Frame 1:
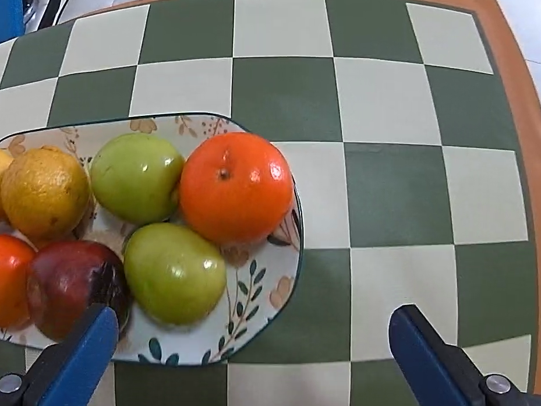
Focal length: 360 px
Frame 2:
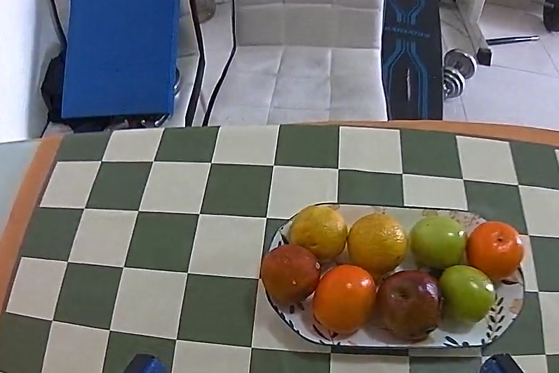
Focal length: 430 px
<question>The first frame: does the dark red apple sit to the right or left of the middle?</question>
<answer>left</answer>
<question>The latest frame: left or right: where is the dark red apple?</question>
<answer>right</answer>
